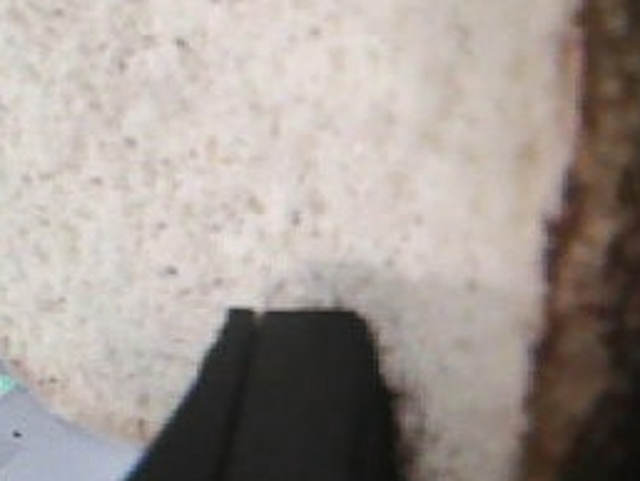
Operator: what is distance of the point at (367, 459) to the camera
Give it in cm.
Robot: 9.6 cm.
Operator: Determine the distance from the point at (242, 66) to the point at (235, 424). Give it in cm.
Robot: 3.1 cm.
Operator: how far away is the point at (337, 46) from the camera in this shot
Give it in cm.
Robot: 9.6 cm.
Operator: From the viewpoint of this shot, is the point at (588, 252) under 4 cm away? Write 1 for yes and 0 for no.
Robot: 0
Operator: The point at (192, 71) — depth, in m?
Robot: 0.113 m.
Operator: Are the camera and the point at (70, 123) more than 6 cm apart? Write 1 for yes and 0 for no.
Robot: 1
